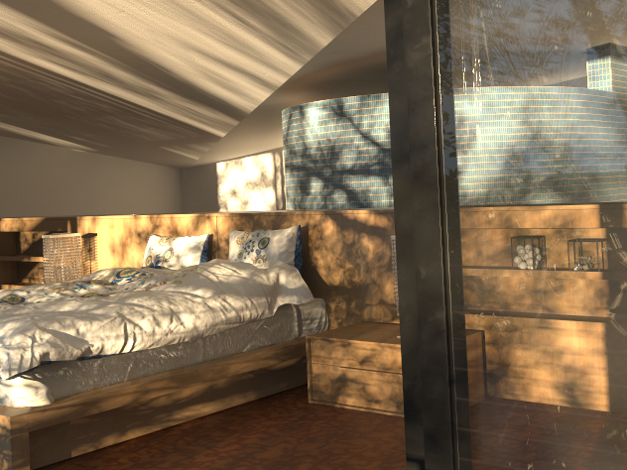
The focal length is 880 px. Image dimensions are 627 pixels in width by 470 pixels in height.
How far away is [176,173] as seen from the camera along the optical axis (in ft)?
38.0

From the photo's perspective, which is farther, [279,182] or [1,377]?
[279,182]

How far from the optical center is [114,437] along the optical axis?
13.3 feet

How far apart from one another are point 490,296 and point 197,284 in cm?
359

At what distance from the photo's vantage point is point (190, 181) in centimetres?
1155

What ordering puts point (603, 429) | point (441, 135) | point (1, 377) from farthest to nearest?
1. point (1, 377)
2. point (441, 135)
3. point (603, 429)

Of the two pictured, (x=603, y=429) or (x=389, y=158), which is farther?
(x=389, y=158)

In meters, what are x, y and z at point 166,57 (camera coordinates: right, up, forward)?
(-1.00, 1.21, 5.93)

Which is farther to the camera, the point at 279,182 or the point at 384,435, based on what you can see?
the point at 279,182

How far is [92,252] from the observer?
6.69 metres

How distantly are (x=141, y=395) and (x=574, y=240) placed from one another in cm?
320

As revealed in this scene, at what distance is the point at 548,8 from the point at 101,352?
3.18m

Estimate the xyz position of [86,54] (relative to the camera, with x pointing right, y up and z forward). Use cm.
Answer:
(-155, 124, 597)

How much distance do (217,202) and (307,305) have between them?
6338 mm

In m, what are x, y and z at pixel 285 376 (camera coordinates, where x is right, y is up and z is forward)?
(-0.15, -0.77, 4.91)

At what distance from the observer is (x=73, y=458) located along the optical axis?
12.8 ft

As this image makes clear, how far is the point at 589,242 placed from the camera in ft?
3.73

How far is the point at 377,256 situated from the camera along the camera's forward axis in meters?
4.96

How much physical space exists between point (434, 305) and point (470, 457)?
22cm

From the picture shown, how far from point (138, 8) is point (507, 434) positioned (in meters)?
4.17

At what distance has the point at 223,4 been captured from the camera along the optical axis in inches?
187

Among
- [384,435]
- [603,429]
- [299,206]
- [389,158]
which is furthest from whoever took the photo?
[299,206]

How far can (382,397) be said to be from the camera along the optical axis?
4.35 meters
